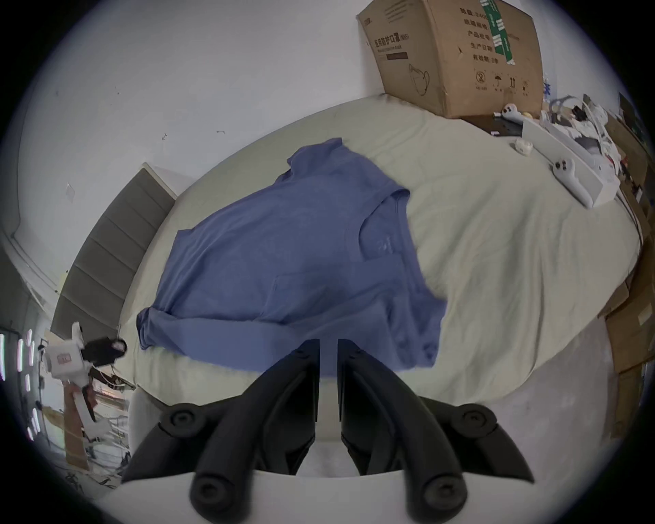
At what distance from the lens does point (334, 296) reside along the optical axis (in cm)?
21.7

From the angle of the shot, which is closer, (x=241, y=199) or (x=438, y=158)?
(x=438, y=158)

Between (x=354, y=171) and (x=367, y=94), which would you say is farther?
(x=367, y=94)

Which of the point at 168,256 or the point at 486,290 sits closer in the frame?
the point at 486,290

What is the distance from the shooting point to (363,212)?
28.5cm

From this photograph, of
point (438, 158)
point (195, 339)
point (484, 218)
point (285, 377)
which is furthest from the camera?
point (438, 158)

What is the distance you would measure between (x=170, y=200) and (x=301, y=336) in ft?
4.632

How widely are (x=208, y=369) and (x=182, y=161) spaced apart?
1285 mm

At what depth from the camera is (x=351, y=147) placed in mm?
426

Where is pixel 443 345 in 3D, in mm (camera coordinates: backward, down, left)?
(-155, 79, -112)

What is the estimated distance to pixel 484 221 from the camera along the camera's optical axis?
0.202 m

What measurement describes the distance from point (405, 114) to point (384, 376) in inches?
27.65

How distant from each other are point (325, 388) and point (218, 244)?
0.346m

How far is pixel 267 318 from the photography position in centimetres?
23.1

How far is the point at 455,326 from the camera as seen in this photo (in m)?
0.159

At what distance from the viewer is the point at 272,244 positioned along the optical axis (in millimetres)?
317

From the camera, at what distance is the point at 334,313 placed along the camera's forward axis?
20.3 cm

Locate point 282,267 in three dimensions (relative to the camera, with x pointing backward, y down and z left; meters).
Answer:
(-0.276, 0.007, 0.065)

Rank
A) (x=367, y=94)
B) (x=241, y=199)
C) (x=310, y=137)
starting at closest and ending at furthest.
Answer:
(x=241, y=199) → (x=310, y=137) → (x=367, y=94)

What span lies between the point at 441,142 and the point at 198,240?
0.632 metres

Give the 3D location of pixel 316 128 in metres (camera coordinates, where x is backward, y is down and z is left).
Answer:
(-0.618, -0.505, 0.041)

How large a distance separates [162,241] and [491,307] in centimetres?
102.6

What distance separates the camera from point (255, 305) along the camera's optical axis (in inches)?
9.92
